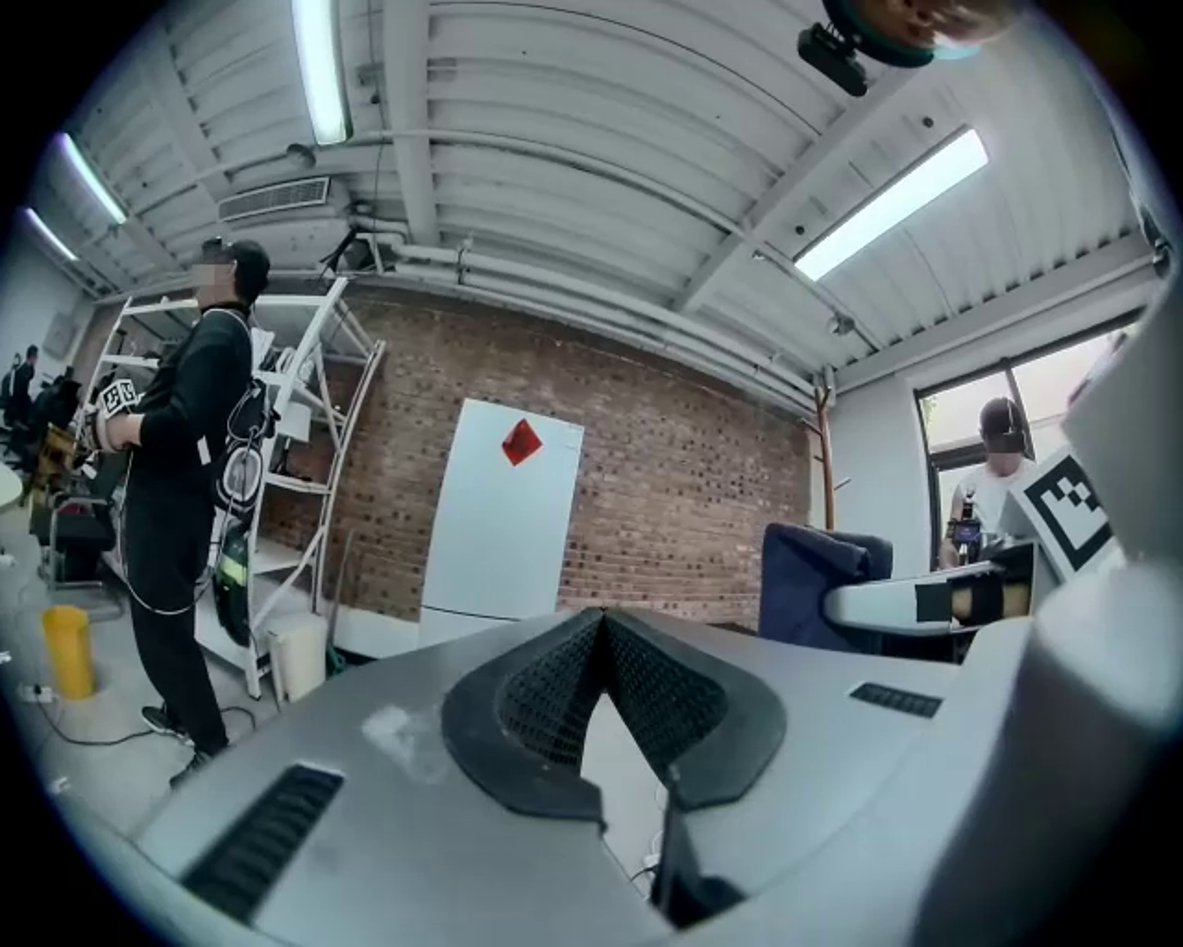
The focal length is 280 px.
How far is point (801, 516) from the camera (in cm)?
244.1
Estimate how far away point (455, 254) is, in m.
1.328
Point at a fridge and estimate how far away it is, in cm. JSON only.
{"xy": [494, 520], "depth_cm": 104.0}
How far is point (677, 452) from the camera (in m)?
2.080
